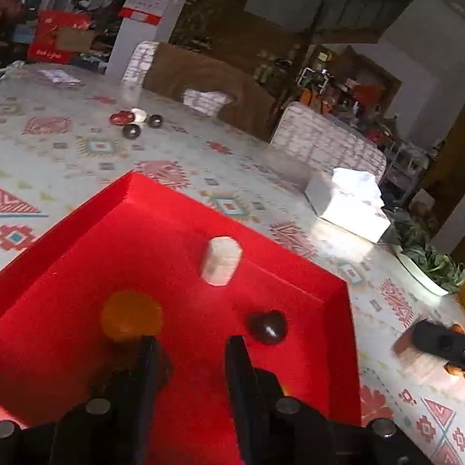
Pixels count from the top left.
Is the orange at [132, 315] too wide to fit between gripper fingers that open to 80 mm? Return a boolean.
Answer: False
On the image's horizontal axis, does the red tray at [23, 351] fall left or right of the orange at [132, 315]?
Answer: Left.
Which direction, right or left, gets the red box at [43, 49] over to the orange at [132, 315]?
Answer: Right.
